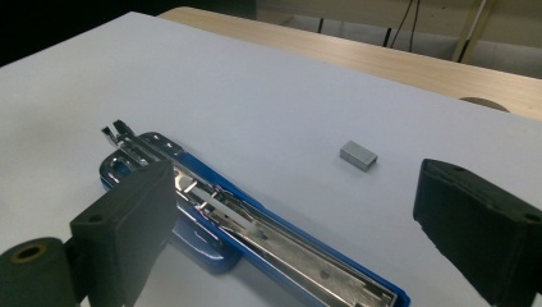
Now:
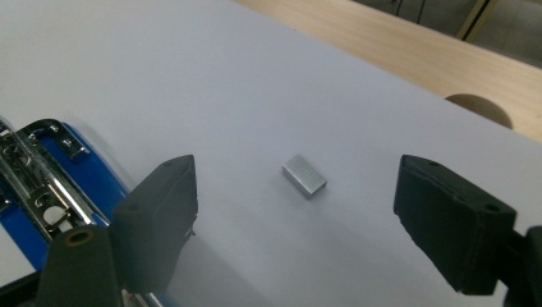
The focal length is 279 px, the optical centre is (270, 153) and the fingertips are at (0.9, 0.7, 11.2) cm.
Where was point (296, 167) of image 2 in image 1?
[351, 149]
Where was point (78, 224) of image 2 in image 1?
[210, 190]
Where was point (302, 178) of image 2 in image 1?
[357, 155]
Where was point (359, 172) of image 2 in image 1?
[400, 149]
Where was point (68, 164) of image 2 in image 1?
[176, 158]
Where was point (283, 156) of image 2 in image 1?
[338, 142]
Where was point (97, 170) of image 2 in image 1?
[197, 164]
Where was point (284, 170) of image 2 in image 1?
[342, 151]
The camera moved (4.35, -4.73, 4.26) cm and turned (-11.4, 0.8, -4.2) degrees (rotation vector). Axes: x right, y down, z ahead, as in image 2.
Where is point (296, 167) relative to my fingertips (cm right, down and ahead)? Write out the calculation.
Same point in image 1: (351, 149)
Lens distortion: small
With the camera's turn undone = (351, 149) rotated by (11.4, -0.8, 4.2) degrees = (351, 99)
Shift in y = 99 − 167 = -68 px
Pixels from centre = 99 − 153 = -54 px
Depth = (focal length × move down − pixels from centre × move ahead) ÷ shift = (279 × (-4.73) − (-54) × 4.26) ÷ (-68) = (-1319.67 − (-230.04)) ÷ (-68) = -1089.63 ÷ (-68) = 16.0 cm
Right of the camera = (x − centre x) × depth ÷ focal length = (296 − 270) × 16.0 ÷ 279 = 1.5 cm
Down from the camera = (y − centre y) × depth ÷ focal length = (167 − 153) × 16.0 ÷ 279 = 0.8 cm
Offset = (right, down, depth) − fingertips = (1.5, 0.8, 16.0) − (0.9, 0.7, 11.2) = (0.6, 0.1, 4.8) cm
Between the fingers? no
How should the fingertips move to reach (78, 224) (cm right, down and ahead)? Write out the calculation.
Same point in image 1: (210, 190)
Lens distortion: small
With the camera's turn undone = (210, 190) rotated by (11.4, -0.8, 4.2) degrees = (206, 130)
Shift in x = 206 − 78 = 128 px
Pixels from centre = 206 − 270 = -64 px
Depth = (focal length × move right − pixels from centre × move ahead) ÷ shift = (279 × 4.35 − (-64) × 4.26) ÷ 128 = (1213.65 − (-272.64)) ÷ 128 = 1486.29 ÷ 128 = 11.6 cm
Right of the camera = (x − centre x) × depth ÷ focal length = (78 − 270) × 11.6 ÷ 279 = -8.0 cm
Down from the camera = (y − centre y) × depth ÷ focal length = (224 − 153) × 11.6 ÷ 279 = 3.0 cm
Offset = (right, down, depth) − fingertips = (-8.0, 3.0, 11.6) − (0.9, 0.7, 11.2) = (-8.9, 2.3, 0.4) cm
Between the fingers? no
